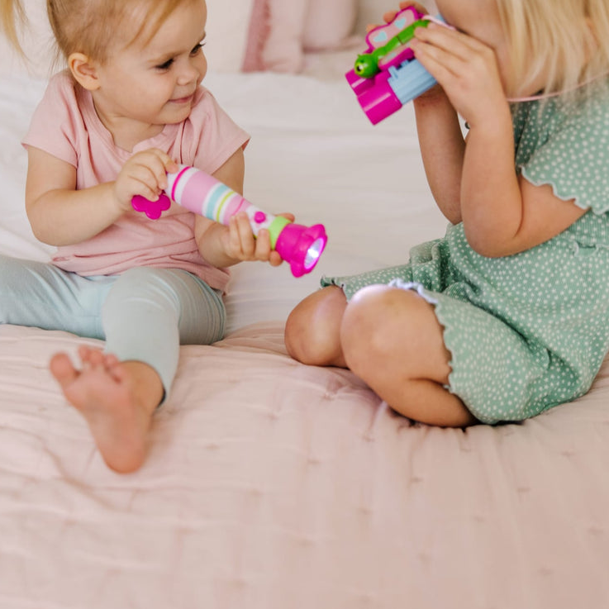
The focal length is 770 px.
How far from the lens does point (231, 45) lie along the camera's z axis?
205 cm

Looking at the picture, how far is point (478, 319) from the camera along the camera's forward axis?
91 cm

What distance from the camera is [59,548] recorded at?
0.70 meters

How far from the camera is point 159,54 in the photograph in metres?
1.03

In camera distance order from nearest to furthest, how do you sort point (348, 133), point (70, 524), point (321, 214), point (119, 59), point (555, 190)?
point (70, 524) < point (555, 190) < point (119, 59) < point (321, 214) < point (348, 133)

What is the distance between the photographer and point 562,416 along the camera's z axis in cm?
93

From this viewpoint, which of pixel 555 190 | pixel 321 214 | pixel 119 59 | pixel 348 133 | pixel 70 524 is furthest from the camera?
pixel 348 133

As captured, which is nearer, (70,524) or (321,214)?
(70,524)

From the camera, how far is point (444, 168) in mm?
1091

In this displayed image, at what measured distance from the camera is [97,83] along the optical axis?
1.10 metres

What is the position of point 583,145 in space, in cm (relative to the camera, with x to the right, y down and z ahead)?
(32, -18, 88)

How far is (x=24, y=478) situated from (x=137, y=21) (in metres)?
0.59

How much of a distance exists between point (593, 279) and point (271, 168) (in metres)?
0.88

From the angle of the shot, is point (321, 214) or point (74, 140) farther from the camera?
point (321, 214)

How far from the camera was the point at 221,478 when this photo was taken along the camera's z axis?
793mm

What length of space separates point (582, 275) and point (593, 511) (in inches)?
12.4

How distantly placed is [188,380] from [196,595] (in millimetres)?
341

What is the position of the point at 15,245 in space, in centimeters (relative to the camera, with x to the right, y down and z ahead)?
(-51, -11, 137)

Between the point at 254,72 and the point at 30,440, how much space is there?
150 centimetres

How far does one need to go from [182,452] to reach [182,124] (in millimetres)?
561

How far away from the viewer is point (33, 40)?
1856 mm

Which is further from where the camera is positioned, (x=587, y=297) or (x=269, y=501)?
(x=587, y=297)

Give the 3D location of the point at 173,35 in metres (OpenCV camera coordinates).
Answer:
(-0.17, -0.35, 1.01)
